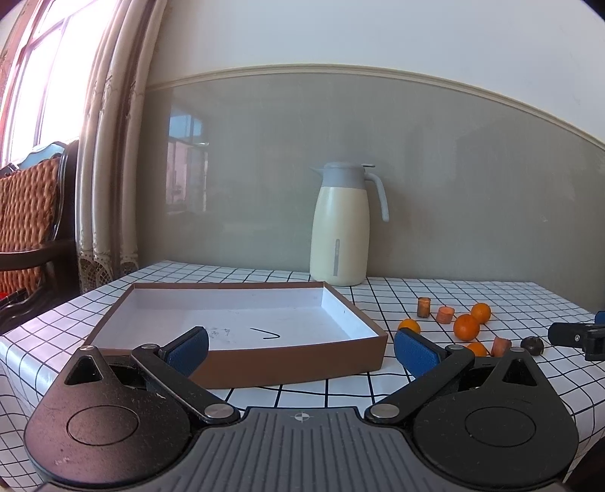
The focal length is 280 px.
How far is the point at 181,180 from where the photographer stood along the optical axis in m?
0.732

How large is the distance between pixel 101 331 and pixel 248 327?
0.206 m

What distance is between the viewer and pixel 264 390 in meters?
0.265

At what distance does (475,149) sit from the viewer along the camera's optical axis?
639 millimetres

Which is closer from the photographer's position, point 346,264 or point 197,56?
point 346,264

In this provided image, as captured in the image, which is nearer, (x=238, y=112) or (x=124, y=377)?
(x=124, y=377)

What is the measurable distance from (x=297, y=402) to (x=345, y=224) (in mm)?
417

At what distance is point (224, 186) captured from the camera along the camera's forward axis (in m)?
0.725

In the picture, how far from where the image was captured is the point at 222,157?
711 mm

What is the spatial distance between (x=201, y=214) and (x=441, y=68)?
2.689 ft

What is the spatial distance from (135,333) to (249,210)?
0.469m

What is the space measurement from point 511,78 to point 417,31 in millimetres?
344

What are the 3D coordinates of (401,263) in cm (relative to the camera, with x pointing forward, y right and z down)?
(71.8, 26.0, 0.5)

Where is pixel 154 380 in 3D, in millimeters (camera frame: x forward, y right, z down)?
(71, -45, 36)

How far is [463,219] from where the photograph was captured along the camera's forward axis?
680 mm

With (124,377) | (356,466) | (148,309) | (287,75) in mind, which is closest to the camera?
(356,466)

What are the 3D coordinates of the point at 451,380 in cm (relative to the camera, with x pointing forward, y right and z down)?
(7.2, 4.5, 3.6)

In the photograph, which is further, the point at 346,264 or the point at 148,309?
the point at 346,264

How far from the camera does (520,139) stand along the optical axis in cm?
61.2

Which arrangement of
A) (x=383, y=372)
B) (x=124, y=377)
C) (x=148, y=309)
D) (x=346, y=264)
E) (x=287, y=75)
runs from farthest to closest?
(x=287, y=75)
(x=346, y=264)
(x=148, y=309)
(x=383, y=372)
(x=124, y=377)

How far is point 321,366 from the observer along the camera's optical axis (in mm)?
283

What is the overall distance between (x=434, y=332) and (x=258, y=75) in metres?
0.757

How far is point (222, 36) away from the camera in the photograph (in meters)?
0.647
